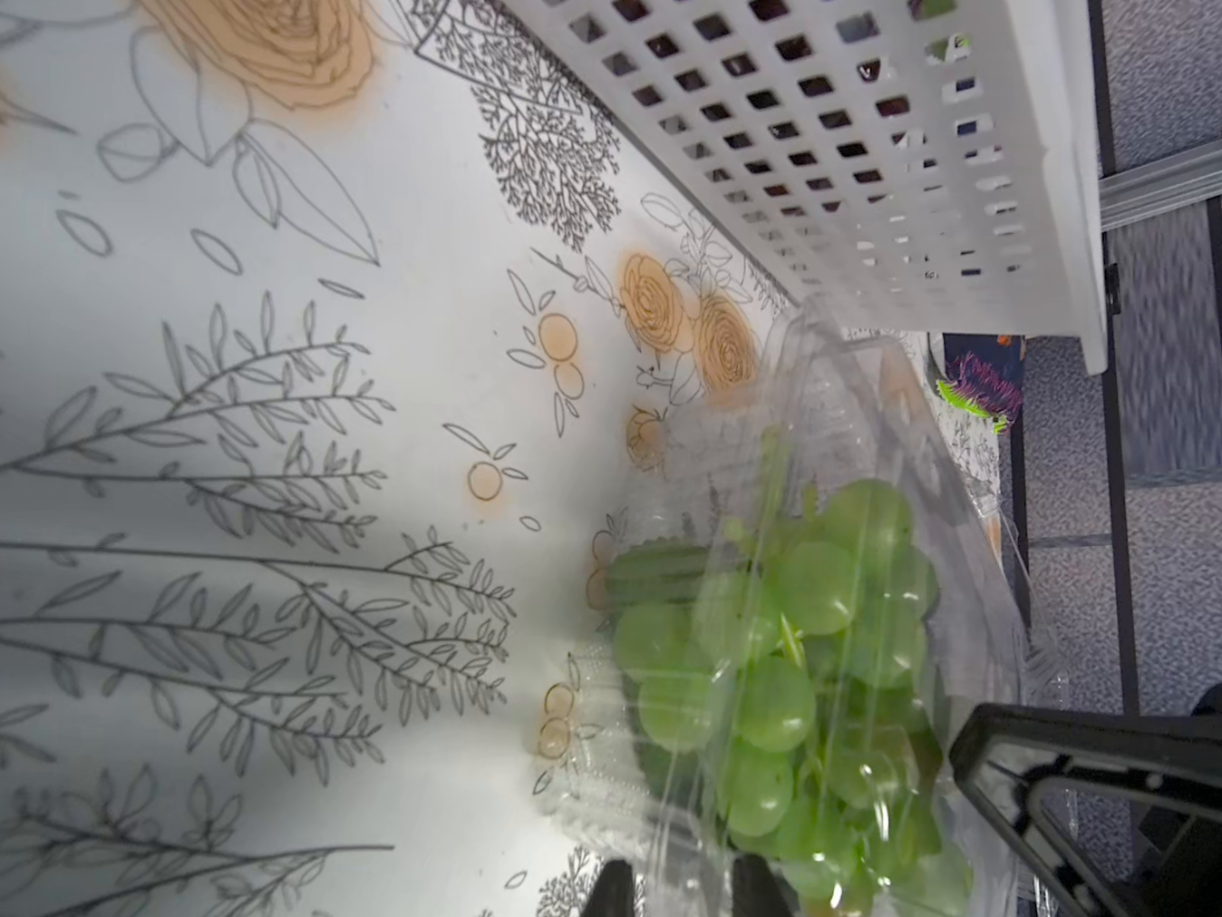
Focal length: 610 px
What's the leaf at <317, 209>'s width in mm?
I'd estimate 12 millimeters.

Of the leaf at <317, 209> and the white basket, which has the smaller depth?
It looks like the leaf is nearer.

